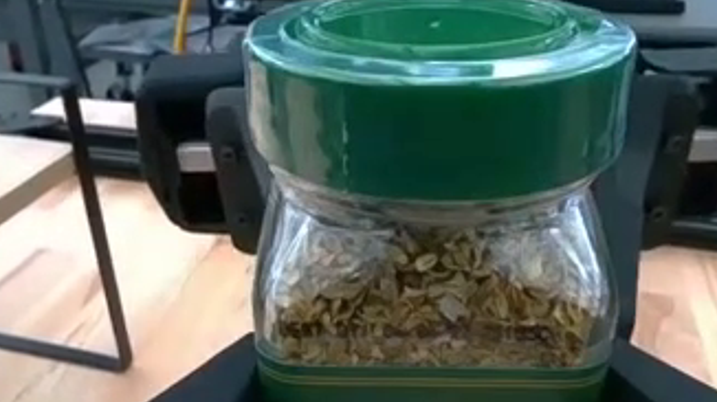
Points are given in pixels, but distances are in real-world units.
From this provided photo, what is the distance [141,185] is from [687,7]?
34.94 inches

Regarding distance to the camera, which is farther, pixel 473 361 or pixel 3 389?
pixel 3 389

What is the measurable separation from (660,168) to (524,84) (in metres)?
0.154

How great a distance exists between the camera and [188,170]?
0.220 m

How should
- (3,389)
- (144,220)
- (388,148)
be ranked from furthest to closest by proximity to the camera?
(144,220), (3,389), (388,148)

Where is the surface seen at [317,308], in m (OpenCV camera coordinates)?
(-0.004, 0.012, 0.077)

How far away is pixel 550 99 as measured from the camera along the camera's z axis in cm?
6.6

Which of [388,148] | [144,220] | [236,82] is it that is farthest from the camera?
[144,220]

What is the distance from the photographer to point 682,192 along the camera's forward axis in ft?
0.752

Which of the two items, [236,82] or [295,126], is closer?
[295,126]

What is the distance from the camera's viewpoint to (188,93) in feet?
0.679

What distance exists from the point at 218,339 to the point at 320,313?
0.396 m

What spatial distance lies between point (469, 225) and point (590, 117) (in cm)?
1.6

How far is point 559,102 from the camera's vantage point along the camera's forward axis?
66 mm

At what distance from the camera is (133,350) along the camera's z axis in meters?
0.445

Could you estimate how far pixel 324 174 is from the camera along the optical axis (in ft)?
0.232

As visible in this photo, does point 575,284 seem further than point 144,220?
No

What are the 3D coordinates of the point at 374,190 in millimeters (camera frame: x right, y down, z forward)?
(2, -1, 69)

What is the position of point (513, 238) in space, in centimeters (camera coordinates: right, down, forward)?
(1.6, 0.4, 7.4)

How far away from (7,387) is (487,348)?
413mm

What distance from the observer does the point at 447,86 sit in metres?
0.063

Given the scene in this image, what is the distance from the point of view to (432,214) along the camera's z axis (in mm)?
71
